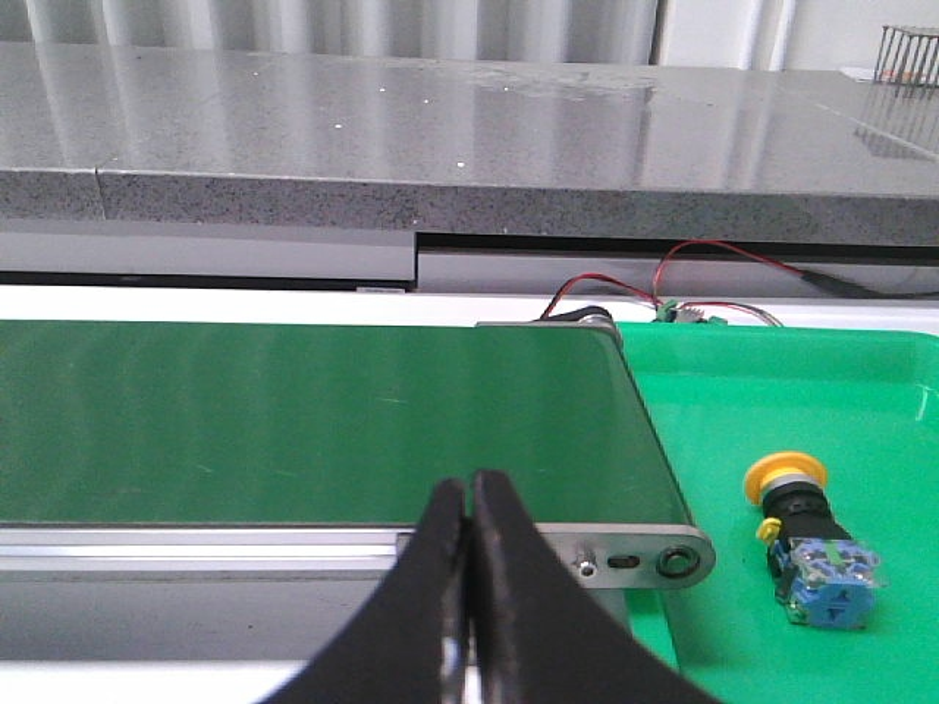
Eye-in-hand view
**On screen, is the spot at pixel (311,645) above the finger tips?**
no

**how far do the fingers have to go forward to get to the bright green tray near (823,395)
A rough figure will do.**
32 centimeters

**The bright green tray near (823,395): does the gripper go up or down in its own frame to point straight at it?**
down

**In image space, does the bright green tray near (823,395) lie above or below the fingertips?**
above

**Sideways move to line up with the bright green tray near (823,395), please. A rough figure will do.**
right by 22 centimeters

